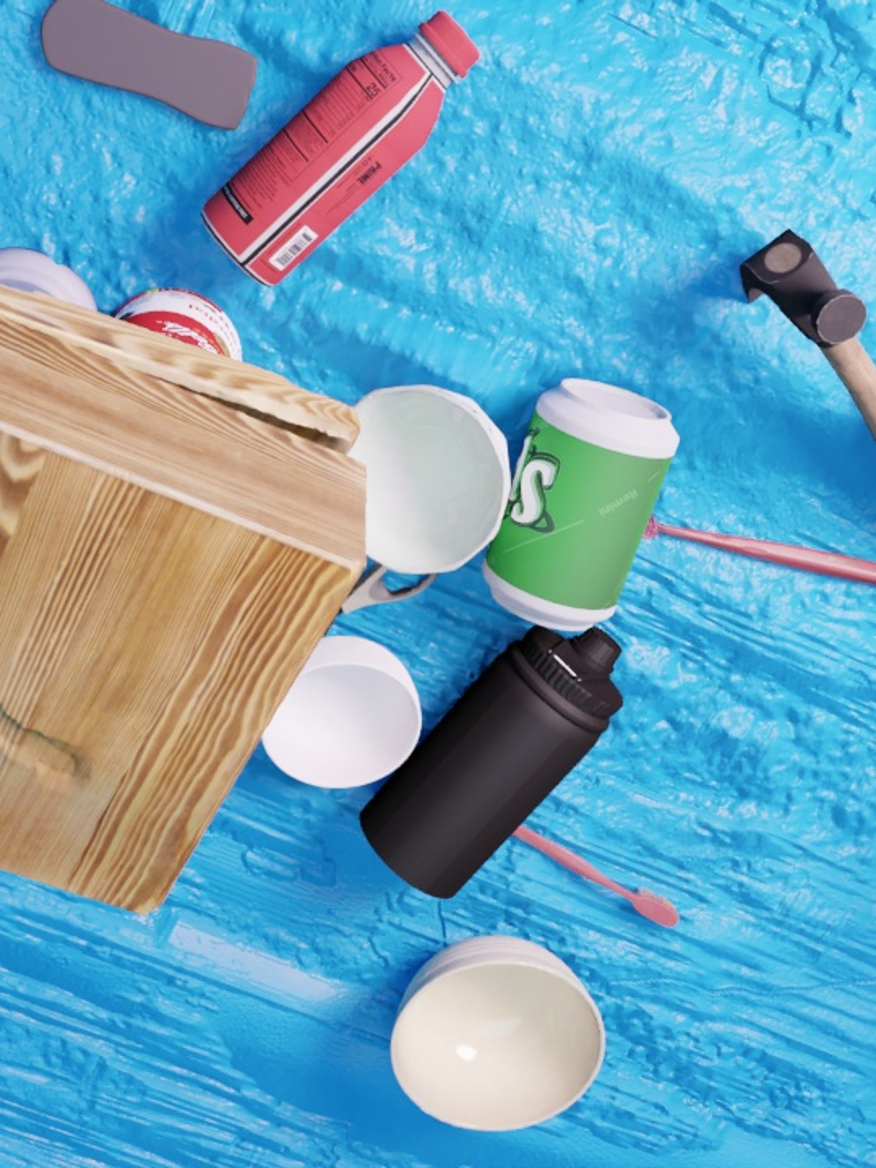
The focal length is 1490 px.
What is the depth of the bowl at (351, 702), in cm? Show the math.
Edge pixels: (390, 651), (306, 784)
Actual size across the view: about 10.4 cm
Size in the image = sqrt((390 - 306)^2 + (784 - 651)^2) = 157 px
Distance = focal length * actual size / size in the image = 1490 * 10.4 / 157 = 98.7 cm
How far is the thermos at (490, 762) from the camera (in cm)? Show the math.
Edge pixels: (608, 634), (390, 870)
Actual size across the view: about 21.2 cm
Size in the image = sqrt((608 - 390)^2 + (870 - 634)^2) = 321 px
Distance = focal length * actual size / size in the image = 1490 * 21.2 / 321 = 98.4 cm
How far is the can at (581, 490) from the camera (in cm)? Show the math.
Edge pixels: (619, 388), (538, 625)
Actual size across the view: about 15.4 cm
Size in the image = sqrt((619 - 538)^2 + (625 - 388)^2) = 250 px
Distance = focal length * actual size / size in the image = 1490 * 15.4 / 250 = 91.8 cm
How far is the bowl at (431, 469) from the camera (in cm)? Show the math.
Edge pixels: (429, 385), (429, 574)
Actual size across the view: about 11.6 cm
Size in the image = 574 - 385 = 189 px
Distance = focal length * actual size / size in the image = 1490 * 11.6 / 189 = 91.4 cm
